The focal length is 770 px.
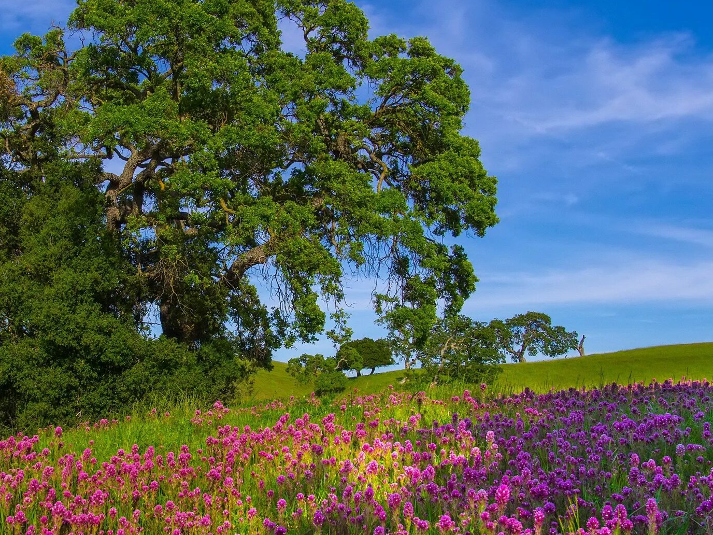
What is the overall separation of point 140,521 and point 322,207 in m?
16.5

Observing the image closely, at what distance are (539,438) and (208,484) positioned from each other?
3.15 meters

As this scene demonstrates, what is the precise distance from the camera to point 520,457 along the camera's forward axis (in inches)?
260

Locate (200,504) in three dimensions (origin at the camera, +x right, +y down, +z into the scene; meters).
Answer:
(-1.29, 1.95, 6.10)

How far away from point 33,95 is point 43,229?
6.13 m

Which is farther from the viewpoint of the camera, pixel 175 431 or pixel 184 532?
pixel 175 431

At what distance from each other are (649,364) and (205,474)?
47.3m

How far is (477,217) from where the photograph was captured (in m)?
22.9

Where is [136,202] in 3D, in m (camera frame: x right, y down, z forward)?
(-7.03, -2.07, 23.73)

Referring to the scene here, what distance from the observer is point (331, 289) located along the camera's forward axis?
19783mm

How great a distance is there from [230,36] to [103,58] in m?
3.98

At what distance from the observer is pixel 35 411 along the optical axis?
17641 mm

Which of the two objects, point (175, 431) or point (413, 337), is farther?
point (413, 337)

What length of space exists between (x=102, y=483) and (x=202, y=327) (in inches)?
655

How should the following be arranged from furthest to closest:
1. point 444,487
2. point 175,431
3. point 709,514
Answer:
point 175,431
point 444,487
point 709,514

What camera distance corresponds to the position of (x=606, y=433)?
24.2 ft

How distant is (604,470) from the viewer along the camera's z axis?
6.27 meters

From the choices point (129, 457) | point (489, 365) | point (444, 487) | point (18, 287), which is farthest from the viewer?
point (489, 365)

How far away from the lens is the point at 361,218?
2041 centimetres

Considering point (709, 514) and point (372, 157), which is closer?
point (709, 514)

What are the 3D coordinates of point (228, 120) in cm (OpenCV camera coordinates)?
(-373, -420, 2184)

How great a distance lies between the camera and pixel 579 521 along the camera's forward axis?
5.18 m

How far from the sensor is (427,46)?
24315mm
